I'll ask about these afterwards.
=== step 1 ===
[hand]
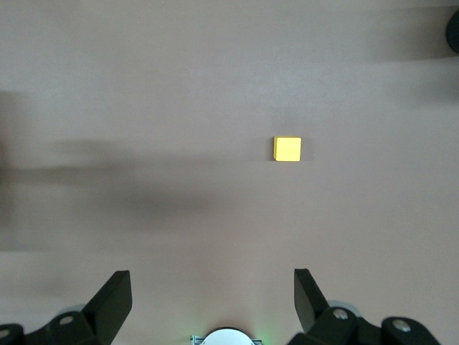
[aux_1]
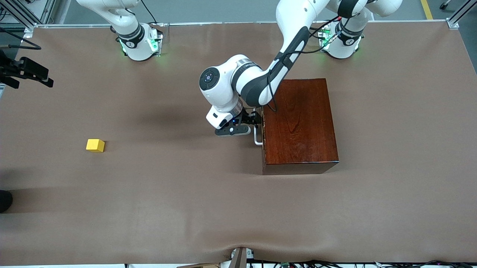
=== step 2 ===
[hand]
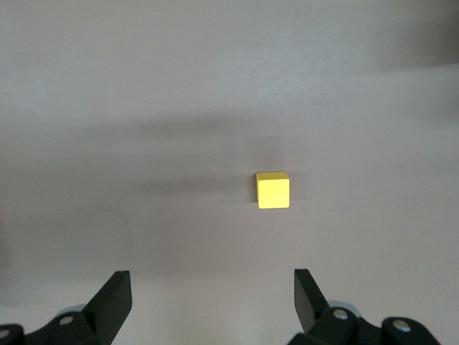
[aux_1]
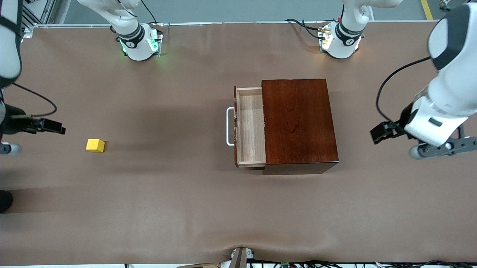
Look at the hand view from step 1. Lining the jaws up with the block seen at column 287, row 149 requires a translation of 131 millimetres to the right and 62 millimetres up.
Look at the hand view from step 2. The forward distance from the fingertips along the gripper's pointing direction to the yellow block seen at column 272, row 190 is 286 millimetres.
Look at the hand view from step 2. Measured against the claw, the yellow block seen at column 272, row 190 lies right.
